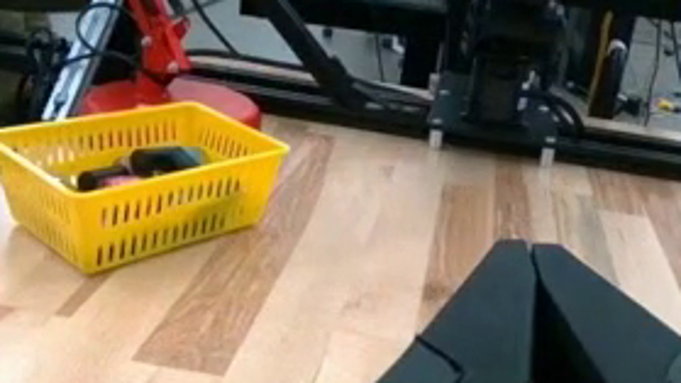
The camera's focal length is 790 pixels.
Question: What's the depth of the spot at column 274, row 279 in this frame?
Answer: 494 mm

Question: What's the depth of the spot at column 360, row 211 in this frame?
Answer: 592 mm

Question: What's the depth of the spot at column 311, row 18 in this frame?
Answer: 1145 mm

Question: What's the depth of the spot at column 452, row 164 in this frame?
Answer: 698 mm

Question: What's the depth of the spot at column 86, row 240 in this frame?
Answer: 469 mm

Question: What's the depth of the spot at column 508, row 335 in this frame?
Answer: 75 mm

